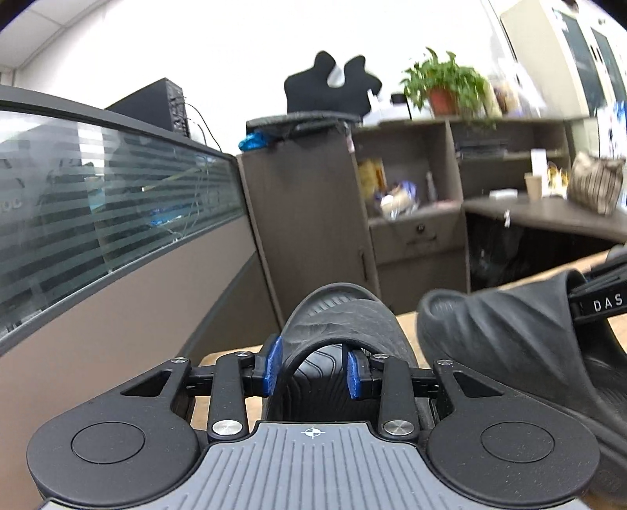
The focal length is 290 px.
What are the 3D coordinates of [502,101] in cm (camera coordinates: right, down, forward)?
(87.0, -78.8, 96.8)

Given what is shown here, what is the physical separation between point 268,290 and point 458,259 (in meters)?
0.793

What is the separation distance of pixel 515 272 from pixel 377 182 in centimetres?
76.3

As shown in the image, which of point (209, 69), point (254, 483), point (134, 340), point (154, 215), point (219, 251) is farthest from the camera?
point (209, 69)

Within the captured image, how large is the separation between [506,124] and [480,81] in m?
0.292

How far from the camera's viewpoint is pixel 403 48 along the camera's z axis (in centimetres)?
113.0

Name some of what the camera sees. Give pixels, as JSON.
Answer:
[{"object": "wooden table", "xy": [411, 323]}, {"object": "black rubber slide sandal", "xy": [341, 318]}]

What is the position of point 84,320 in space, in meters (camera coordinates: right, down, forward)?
(-0.234, 0.049, 0.228)

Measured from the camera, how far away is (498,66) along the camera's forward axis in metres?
1.000

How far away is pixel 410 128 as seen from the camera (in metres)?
1.073

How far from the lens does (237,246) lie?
861 mm

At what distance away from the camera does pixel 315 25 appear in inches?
43.19

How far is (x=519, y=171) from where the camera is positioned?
1.218 m

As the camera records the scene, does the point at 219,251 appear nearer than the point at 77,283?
No

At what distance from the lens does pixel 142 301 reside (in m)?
0.339

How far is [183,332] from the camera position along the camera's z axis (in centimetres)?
42.1

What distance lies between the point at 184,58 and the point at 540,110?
181.6 cm

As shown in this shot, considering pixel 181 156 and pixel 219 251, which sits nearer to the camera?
pixel 181 156
